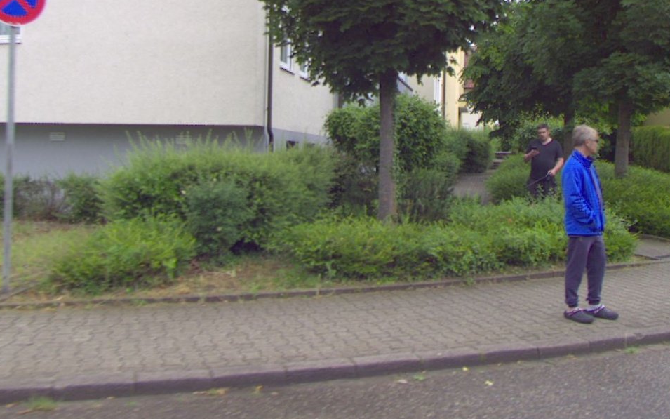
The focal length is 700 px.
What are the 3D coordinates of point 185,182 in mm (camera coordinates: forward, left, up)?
(7667, 1664, 287)

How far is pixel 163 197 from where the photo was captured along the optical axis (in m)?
8.11

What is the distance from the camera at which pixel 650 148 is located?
1398 inches

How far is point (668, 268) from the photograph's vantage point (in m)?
9.01

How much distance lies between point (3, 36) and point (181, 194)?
24.0ft

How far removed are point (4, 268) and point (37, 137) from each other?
19.2ft

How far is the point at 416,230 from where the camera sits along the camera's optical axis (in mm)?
8285

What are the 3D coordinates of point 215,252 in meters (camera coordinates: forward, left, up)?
(7.67, 1.32, -0.45)

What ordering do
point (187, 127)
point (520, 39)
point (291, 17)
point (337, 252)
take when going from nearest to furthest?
point (337, 252) < point (291, 17) < point (187, 127) < point (520, 39)

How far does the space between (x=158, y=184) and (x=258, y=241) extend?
4.40ft

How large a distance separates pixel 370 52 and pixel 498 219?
9.10 feet

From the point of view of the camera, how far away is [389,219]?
825 cm

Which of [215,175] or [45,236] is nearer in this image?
[215,175]

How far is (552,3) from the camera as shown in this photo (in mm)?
12899

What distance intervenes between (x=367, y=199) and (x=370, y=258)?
2.69 m

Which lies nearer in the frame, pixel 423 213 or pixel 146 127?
pixel 423 213

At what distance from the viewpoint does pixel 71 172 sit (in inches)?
509

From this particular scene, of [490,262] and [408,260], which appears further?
[490,262]

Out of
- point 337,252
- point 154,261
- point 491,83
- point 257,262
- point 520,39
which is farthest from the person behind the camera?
point 491,83

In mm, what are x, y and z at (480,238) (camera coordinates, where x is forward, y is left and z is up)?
(8236, -1684, -316)

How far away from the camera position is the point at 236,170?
26.3ft

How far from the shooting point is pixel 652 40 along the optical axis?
1195 centimetres

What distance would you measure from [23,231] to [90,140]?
8.06 feet
